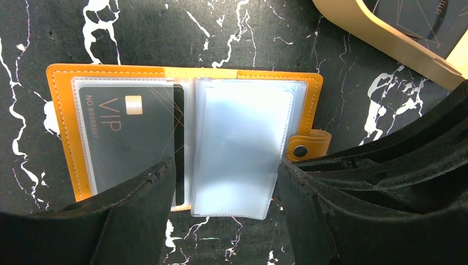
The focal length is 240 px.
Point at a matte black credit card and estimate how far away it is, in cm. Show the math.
Position in the image: (132, 118)
Edge pixels: (87, 145), (183, 144)
Apparent size = sqrt((183 - 87)**2 + (145 - 144)**2) = 96 px
True size ~ 5.5 cm
Depth = focal length * true size / apparent size = 240 * 5.5 / 96 = 13.8 cm
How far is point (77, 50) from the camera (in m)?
0.12
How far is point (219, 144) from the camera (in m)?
0.14
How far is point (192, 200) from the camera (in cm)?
16.7
